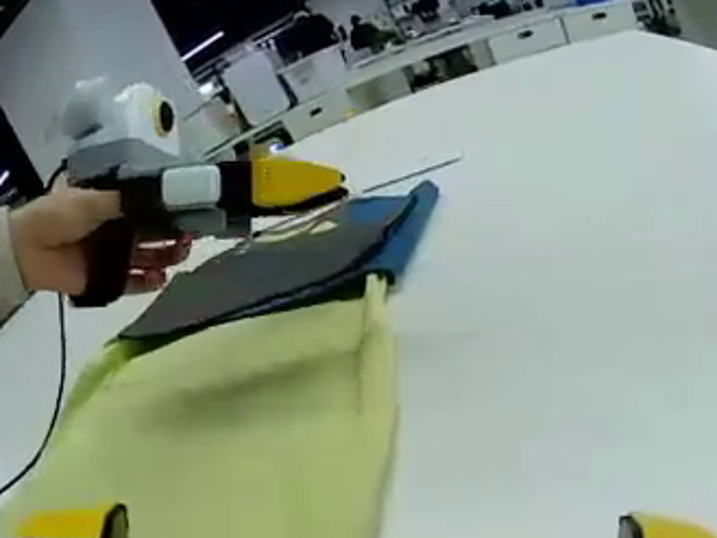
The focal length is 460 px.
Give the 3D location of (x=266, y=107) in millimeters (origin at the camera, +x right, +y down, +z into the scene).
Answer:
(-517, -919, 2459)

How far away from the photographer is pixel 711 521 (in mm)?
92

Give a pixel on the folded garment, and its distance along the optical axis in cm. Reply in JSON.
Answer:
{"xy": [275, 266], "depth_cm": 40.4}

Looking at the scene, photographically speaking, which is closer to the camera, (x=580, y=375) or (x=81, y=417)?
(x=580, y=375)

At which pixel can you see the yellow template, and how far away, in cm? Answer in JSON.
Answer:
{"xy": [264, 430], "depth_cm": 22.6}

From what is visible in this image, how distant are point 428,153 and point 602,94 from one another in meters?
0.235

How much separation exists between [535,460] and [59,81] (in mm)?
3437

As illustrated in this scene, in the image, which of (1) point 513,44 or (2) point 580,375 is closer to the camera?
(2) point 580,375

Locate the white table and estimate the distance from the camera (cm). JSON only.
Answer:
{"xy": [689, 245], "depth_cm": 20.5}

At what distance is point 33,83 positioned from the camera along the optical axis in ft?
8.161

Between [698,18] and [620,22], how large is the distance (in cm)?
103.6

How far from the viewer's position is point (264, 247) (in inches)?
18.65

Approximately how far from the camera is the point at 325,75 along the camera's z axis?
234.4 cm

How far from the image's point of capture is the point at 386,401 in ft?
0.677

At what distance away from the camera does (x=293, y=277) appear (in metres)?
0.364

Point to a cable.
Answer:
(33, 462)

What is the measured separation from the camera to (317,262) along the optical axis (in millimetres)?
367

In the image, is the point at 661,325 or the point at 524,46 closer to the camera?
the point at 661,325

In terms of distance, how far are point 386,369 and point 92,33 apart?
11.039 ft

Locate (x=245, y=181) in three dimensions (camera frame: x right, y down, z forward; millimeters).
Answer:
(-63, -49, 249)

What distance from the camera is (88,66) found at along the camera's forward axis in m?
2.414
